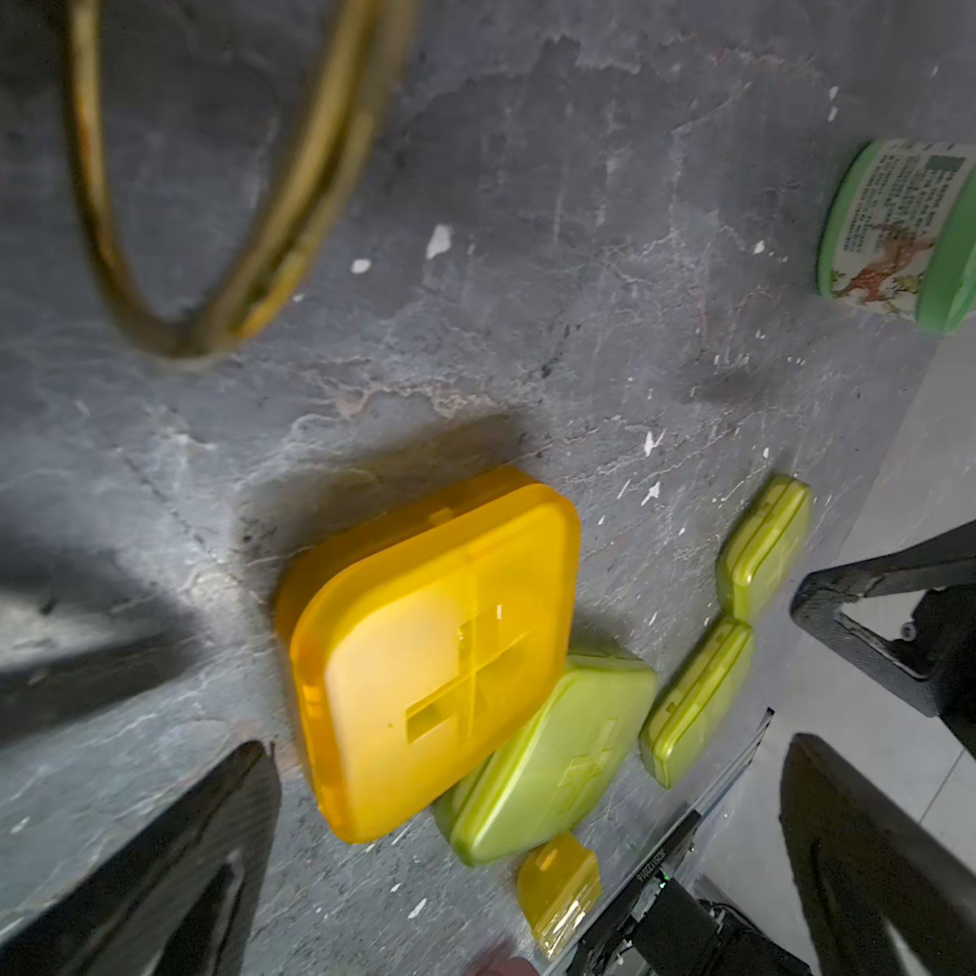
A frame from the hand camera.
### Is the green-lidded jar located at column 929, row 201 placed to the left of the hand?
No.

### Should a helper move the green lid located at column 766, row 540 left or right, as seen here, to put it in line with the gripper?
Left.

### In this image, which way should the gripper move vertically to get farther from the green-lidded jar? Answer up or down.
Down.

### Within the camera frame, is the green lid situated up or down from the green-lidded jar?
Down.

